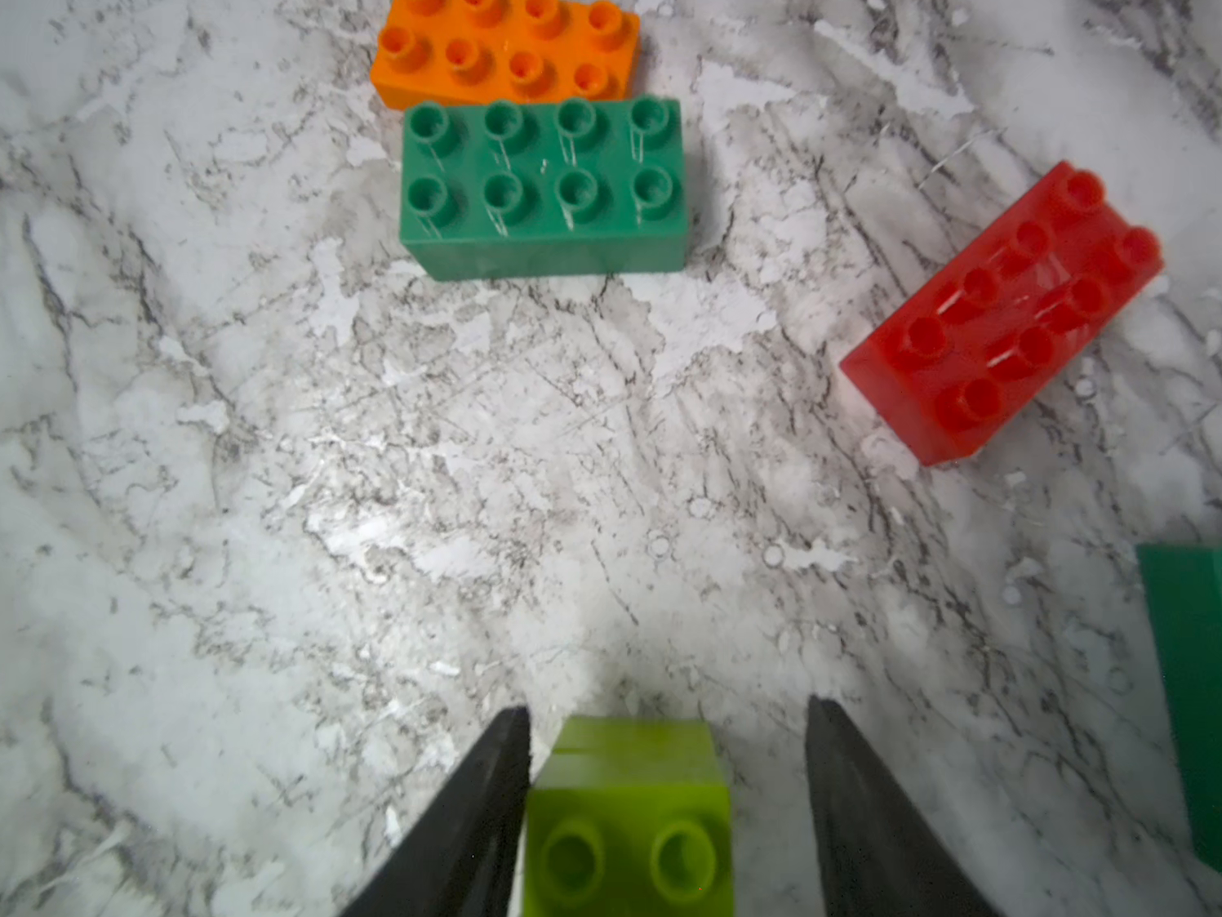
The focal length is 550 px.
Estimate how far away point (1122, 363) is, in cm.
13.9
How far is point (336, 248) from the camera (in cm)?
14.0
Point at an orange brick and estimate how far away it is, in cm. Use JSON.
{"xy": [474, 44], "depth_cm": 13.6}
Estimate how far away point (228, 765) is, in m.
0.120
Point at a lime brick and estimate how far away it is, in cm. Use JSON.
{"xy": [627, 803], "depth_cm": 8.1}
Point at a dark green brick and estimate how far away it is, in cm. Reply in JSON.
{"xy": [539, 190], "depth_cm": 12.5}
